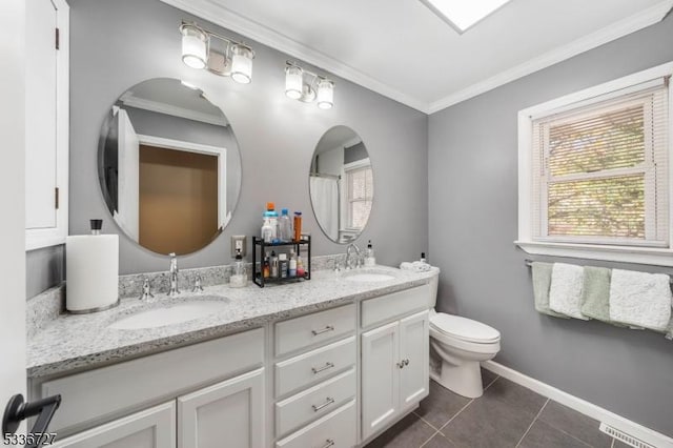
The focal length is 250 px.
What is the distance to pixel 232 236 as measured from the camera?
1.49 m

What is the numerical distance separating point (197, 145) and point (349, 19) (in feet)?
3.88

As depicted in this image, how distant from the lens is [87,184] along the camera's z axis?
1147 mm

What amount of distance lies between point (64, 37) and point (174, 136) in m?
0.52

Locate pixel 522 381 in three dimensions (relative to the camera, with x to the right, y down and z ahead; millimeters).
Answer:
(1432, 1213, 1927)

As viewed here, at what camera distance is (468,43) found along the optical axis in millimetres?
1721

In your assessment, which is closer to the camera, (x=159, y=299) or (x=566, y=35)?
(x=159, y=299)

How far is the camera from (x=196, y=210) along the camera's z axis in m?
1.40

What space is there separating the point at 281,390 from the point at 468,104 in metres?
2.62

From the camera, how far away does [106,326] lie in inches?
36.3

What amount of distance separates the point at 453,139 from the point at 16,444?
112 inches

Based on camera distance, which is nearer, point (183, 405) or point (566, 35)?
point (183, 405)

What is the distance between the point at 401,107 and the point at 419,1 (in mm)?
1042

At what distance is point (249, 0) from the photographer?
1382 millimetres

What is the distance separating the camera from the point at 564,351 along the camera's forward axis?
1.75m

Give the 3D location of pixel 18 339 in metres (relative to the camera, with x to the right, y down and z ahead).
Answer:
(-0.55, 0.20, 0.43)

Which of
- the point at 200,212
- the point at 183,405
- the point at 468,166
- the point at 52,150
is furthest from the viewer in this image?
the point at 468,166

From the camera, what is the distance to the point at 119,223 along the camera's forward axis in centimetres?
121

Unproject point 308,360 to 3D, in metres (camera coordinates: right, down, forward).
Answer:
(-0.13, 0.61, 1.12)

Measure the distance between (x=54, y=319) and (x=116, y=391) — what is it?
45cm

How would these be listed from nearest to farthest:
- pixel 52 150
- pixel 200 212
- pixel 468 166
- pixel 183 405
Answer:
pixel 183 405 → pixel 52 150 → pixel 200 212 → pixel 468 166

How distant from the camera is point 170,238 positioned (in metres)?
1.32
